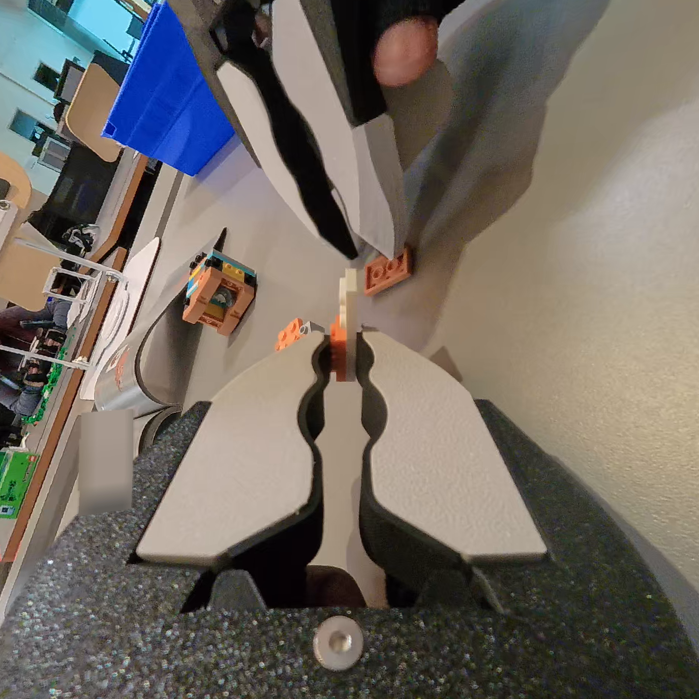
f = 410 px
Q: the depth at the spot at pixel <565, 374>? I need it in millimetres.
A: Roughly 114 mm.
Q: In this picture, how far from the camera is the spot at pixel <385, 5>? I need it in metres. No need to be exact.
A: Close to 0.12 m.
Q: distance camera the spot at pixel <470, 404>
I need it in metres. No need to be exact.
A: Depth: 0.09 m.
